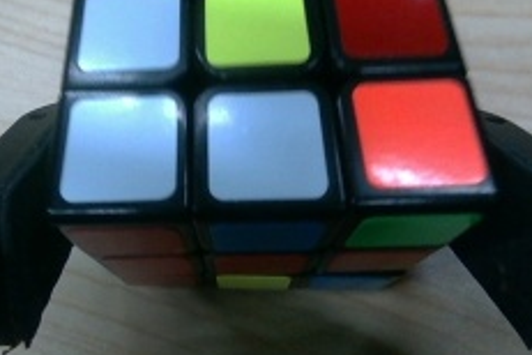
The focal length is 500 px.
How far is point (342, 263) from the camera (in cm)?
7.7
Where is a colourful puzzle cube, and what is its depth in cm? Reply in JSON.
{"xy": [272, 167], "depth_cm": 6.0}
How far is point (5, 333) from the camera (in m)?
0.067
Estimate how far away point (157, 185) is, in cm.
6.1
